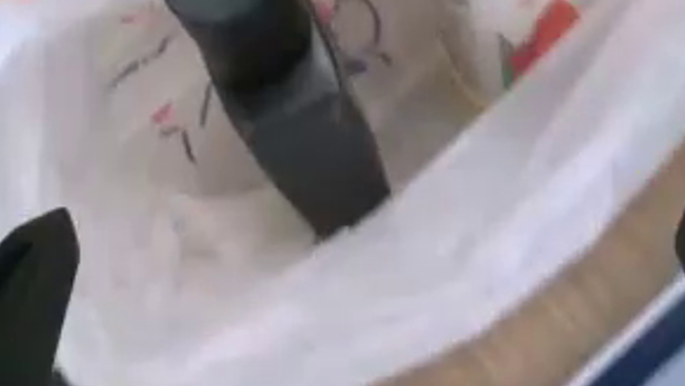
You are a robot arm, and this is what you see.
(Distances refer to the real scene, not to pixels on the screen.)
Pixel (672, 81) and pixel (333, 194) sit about 4.2 inches from each other.
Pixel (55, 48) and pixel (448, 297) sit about 4.8 inches from each other.
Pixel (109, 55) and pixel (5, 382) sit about 5.8 inches from each other.
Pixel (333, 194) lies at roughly 10.1 inches from the camera.
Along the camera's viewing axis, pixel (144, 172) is 10.2 inches out.
